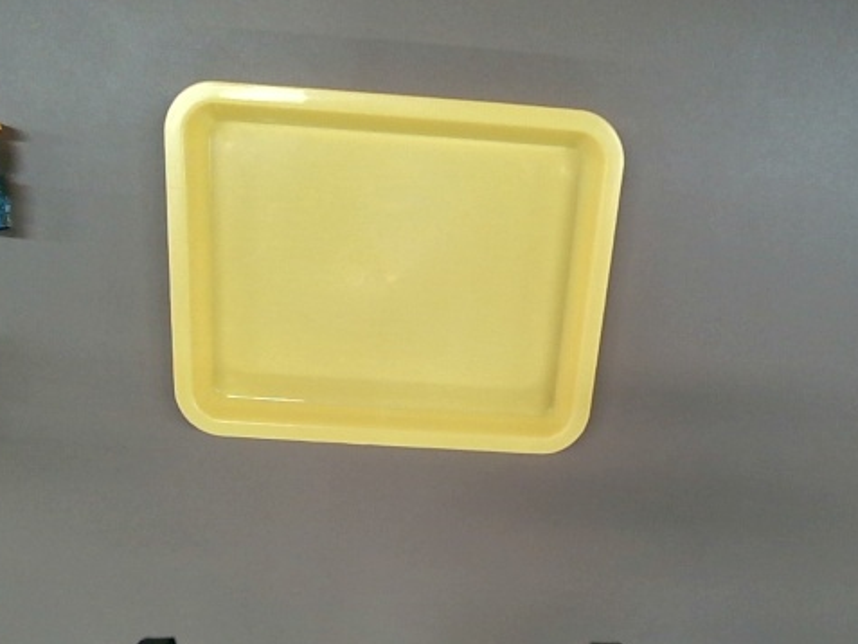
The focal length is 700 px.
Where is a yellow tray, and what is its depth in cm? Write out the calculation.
Position in the image: (396, 267)
Edges: (169, 255), (607, 287)
Span in the image = √((607 - 169)² + (287 - 255)²) = 439 px
Actual span ≈ 33.3 cm
Depth = focal length · actual span / span in the image = 700 · 33.3 / 439 = 53.1 cm
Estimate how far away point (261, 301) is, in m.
0.559
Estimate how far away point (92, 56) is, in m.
0.505
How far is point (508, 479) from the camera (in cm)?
60.9
